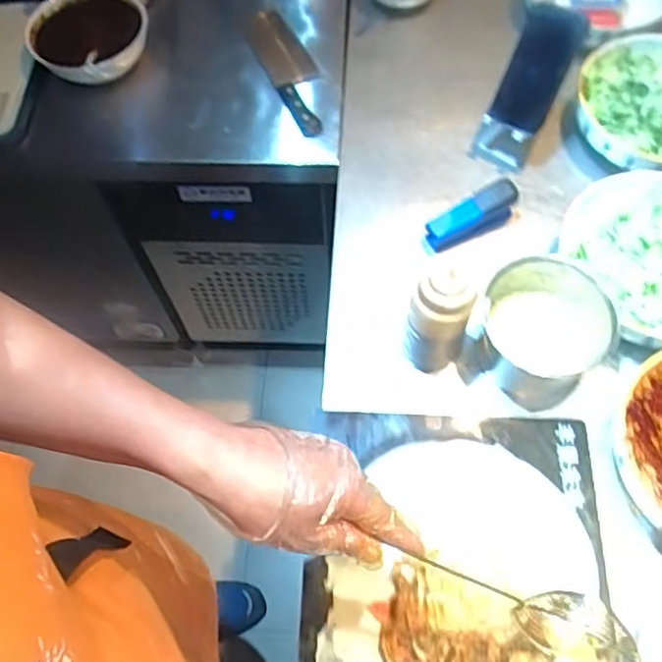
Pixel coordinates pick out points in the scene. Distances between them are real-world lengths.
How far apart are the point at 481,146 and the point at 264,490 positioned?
0.69m

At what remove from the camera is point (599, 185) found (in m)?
0.79

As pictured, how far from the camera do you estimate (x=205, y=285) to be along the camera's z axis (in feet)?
4.00

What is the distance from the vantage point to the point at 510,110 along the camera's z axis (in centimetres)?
87.9

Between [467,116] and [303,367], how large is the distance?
33.01 inches

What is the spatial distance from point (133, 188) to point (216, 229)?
0.15 m

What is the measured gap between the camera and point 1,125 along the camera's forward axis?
1.01 meters

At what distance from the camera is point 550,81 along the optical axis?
0.85 metres

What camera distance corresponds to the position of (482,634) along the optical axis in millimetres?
569

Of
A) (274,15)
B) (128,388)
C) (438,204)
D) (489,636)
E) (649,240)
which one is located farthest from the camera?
(274,15)

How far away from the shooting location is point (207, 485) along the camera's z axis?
0.38m

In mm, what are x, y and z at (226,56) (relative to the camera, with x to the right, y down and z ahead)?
(-177, -465, 1069)

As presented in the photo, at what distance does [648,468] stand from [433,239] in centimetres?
36.8

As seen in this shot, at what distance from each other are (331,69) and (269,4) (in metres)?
0.16

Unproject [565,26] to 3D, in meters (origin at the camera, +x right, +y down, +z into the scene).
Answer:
(0.299, -0.389, 0.805)

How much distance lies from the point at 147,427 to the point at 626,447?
0.50 meters

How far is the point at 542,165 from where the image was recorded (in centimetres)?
92.8

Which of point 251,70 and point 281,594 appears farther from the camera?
point 281,594

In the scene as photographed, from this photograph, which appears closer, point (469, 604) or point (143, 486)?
point (469, 604)

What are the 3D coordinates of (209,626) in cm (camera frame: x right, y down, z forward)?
(-14.8, 36.1, 77.2)

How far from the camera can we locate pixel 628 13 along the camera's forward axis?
3.367 ft

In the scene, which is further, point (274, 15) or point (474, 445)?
point (274, 15)

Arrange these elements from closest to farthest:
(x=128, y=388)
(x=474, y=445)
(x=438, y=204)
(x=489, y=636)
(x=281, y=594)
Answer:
1. (x=128, y=388)
2. (x=489, y=636)
3. (x=474, y=445)
4. (x=438, y=204)
5. (x=281, y=594)
